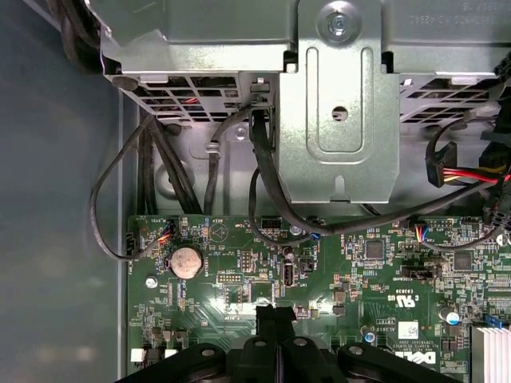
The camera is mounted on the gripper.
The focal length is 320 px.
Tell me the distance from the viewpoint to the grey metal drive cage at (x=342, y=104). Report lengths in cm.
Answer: Approximately 12.5 cm
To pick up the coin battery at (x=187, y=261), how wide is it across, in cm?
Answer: Approximately 2.0 cm
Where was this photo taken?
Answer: It shows the inside of an open computer or similar electronic device's metal case.
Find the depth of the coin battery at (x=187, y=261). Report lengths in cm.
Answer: Approximately 20.1 cm
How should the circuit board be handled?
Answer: Hold it by its edges and avoid touching the components, as static or pressure can damage them.
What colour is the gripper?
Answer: Black.
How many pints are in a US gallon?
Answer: There are eight US pints in one US gallon.
